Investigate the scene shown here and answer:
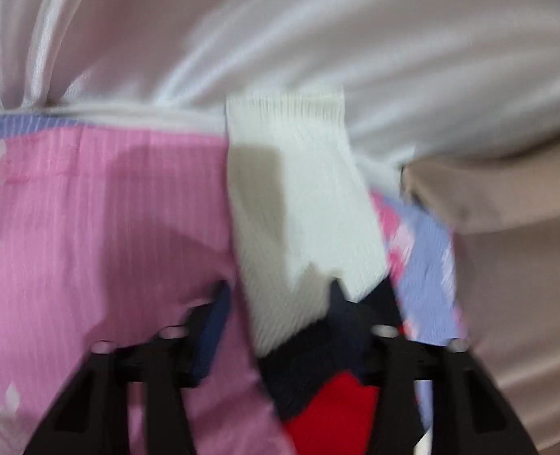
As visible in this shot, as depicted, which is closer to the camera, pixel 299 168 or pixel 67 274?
pixel 67 274

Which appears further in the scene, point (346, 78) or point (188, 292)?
point (346, 78)

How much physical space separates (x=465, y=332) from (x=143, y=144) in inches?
18.42

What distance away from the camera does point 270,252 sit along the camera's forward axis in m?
0.122

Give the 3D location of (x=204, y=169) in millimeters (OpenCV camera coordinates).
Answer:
(-38, -29, 119)

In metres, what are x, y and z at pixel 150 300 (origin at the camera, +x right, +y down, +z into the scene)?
(-0.054, 0.031, 0.091)

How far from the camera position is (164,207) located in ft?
0.343

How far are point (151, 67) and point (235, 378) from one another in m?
0.156

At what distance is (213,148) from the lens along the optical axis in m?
0.124

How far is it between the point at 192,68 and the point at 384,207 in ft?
0.559

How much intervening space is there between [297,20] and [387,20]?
4.7 cm

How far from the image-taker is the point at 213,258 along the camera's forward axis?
0.364 feet

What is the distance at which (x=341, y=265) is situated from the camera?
0.145 m

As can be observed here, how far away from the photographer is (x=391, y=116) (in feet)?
0.578

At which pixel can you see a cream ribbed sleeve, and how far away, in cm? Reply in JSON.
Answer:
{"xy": [292, 183], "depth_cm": 13.8}

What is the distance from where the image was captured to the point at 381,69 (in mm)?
127

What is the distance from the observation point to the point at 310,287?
0.129m

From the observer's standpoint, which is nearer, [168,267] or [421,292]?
[168,267]
